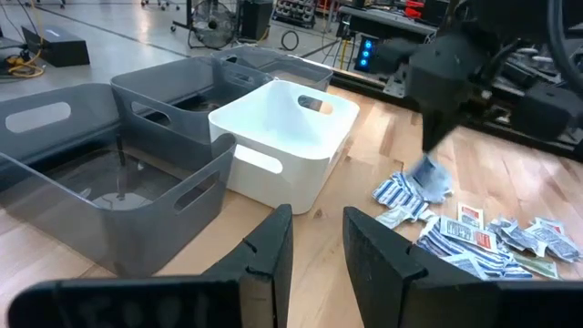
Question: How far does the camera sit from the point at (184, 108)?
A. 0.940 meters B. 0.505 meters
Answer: B.

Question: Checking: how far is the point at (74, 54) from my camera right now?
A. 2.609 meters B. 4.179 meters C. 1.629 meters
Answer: A.

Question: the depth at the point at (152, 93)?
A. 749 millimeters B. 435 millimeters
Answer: B.

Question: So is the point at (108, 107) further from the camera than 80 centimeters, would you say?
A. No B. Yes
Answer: A.

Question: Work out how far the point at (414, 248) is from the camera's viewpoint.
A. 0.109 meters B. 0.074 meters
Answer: B.

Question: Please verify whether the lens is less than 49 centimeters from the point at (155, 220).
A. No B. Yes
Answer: B.

